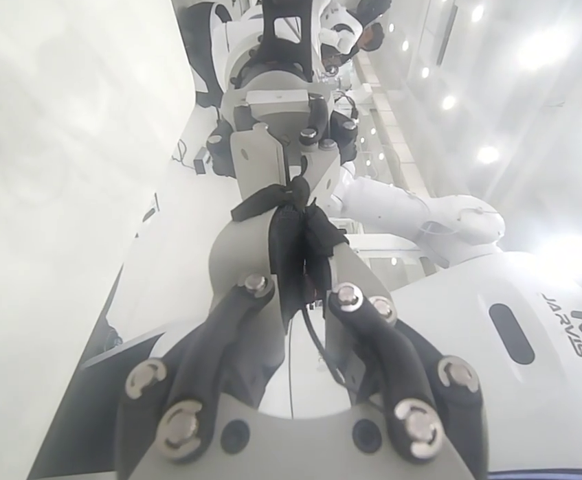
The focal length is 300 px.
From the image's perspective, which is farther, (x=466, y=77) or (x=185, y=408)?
(x=466, y=77)

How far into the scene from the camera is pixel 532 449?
0.307m

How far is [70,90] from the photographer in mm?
324

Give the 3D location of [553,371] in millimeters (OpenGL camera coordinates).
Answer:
(272, -135, -311)

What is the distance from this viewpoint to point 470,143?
465.3 cm

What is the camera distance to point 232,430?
64 mm

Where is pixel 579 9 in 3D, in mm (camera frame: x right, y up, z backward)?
(3060, 2449, -2871)

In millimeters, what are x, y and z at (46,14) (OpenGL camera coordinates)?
(-232, 217, -292)

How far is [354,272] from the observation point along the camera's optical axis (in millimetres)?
106

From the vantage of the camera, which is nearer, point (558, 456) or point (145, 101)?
point (558, 456)

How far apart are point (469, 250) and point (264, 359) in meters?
0.527

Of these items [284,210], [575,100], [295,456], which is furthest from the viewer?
[575,100]

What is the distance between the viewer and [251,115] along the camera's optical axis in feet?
0.621

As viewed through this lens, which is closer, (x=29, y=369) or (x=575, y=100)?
(x=29, y=369)

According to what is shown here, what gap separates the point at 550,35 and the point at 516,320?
470.0cm

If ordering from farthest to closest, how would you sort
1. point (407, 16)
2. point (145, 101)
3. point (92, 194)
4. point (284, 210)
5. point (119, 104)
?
1. point (407, 16)
2. point (145, 101)
3. point (119, 104)
4. point (92, 194)
5. point (284, 210)

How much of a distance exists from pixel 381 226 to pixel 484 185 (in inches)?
195.11

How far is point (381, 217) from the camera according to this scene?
1.843 feet

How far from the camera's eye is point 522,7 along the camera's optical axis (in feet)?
11.395

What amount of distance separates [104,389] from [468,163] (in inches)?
215.68

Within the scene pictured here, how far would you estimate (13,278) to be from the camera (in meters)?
0.271

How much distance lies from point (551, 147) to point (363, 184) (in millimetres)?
4296

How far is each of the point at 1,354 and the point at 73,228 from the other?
12.5cm
